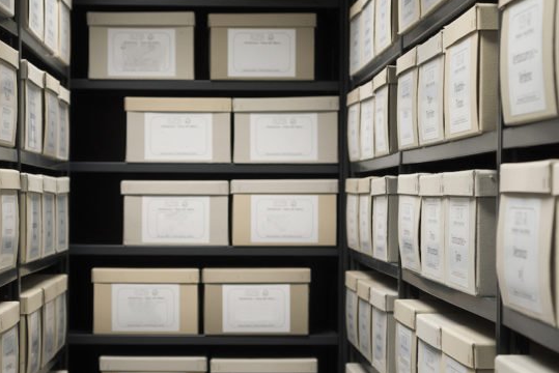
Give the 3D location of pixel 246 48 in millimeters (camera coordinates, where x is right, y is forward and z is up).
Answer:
(-120, 3142, 496)

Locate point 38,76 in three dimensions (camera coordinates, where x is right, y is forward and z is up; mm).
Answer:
(-667, 2411, 306)

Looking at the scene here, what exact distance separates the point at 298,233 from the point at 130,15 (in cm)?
98

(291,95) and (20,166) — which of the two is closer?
(20,166)

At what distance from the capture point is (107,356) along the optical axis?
3.07 metres

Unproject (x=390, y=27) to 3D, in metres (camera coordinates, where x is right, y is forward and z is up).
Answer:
(0.29, 2.27, 0.41)

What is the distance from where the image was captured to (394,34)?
2.26 metres

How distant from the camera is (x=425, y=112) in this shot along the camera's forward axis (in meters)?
1.90

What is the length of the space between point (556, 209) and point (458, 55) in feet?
1.79

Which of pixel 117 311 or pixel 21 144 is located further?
pixel 117 311

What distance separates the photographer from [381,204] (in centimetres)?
240

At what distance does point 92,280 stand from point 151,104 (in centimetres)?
67

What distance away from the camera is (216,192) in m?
3.11

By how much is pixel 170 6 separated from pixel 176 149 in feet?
1.69

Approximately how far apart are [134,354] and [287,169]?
919mm

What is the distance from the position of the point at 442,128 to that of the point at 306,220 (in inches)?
55.0

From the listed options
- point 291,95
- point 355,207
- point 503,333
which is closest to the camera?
point 503,333

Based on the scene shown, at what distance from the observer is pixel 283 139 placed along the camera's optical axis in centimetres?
314

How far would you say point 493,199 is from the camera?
5.07 ft

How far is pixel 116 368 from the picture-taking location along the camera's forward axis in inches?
120

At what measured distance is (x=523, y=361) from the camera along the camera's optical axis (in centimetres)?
135

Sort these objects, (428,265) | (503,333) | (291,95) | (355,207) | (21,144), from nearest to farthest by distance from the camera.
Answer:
(503,333) → (428,265) → (21,144) → (355,207) → (291,95)

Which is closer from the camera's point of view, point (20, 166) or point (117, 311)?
point (20, 166)
